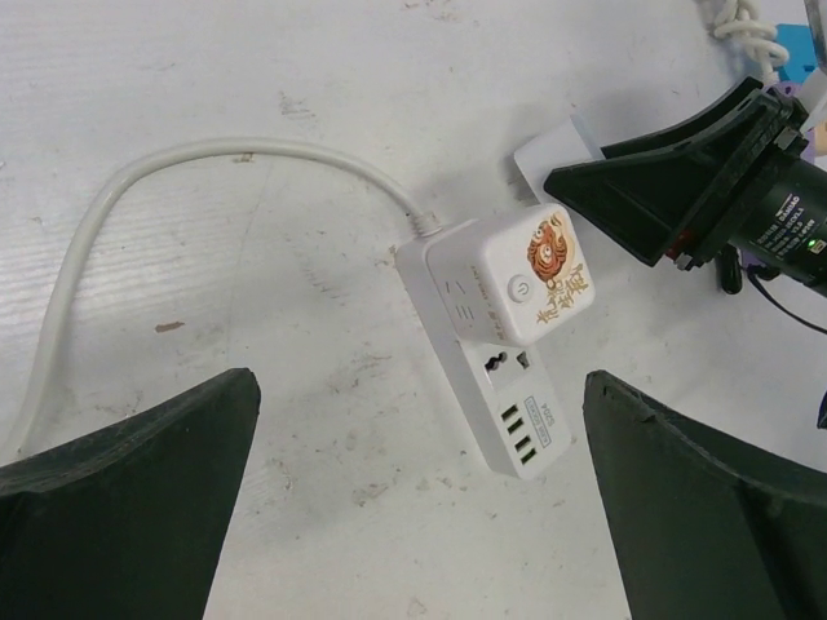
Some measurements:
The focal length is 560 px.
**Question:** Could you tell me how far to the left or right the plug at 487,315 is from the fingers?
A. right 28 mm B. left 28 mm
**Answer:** A.

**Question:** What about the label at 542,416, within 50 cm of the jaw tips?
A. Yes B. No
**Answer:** A.

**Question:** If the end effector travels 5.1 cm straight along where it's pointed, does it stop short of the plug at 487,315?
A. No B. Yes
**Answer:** B.

